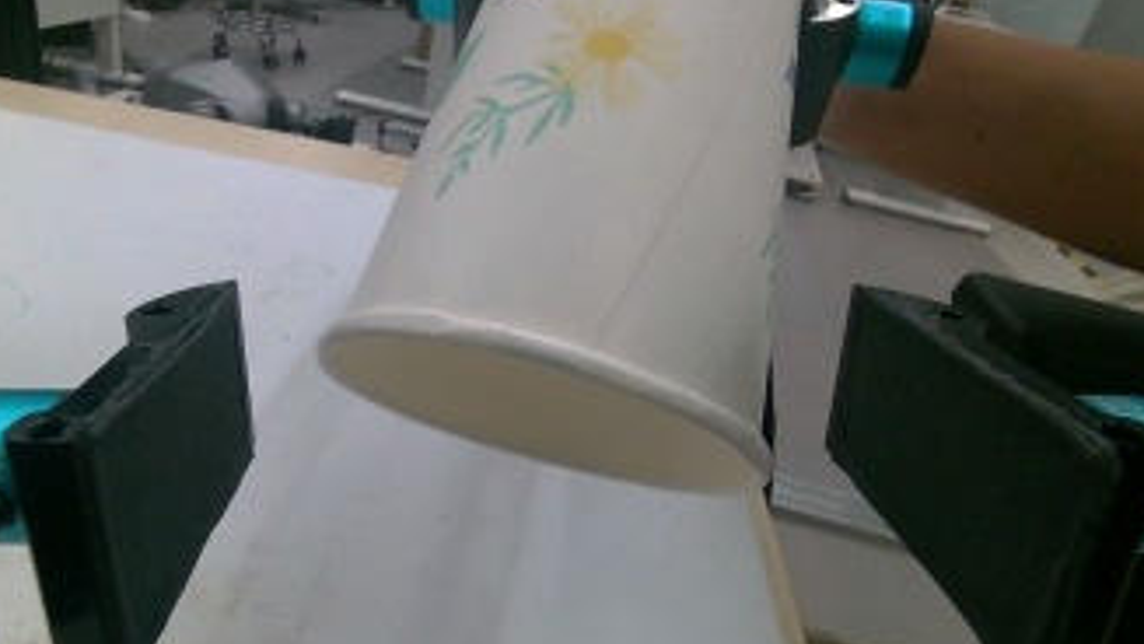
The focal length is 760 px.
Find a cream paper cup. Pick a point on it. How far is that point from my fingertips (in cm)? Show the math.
Where the fingertips would meet: pixel (537, 368), depth ≈ 11.4 cm
Cream paper cup: pixel (551, 327), depth ≈ 8.5 cm
Forward = object depth - fingertip depth = 8.5 - 11.4 = -2.9 cm
Right of the fingertips ≈ -0.1 cm
Down from the fingertips ≈ -0.6 cm
Distance = √(forward² + right² + down²) = √((-2.9)² + (-0.1)² + (-0.6)²) = 3.0 cm
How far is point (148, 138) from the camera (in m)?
0.508
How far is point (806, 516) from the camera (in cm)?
103.4
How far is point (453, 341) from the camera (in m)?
0.086
